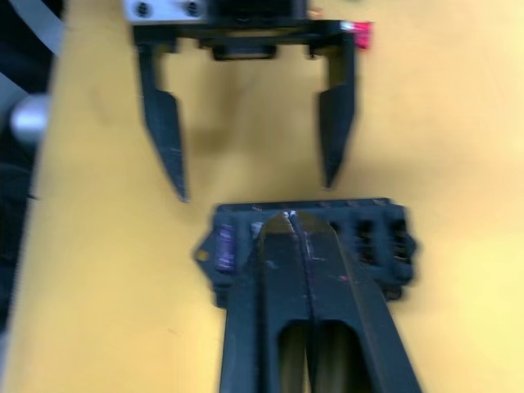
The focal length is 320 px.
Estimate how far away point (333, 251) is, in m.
0.071
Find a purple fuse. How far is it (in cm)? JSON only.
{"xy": [224, 246], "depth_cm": 13.8}
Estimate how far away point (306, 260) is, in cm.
6.9
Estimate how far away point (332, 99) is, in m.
0.149
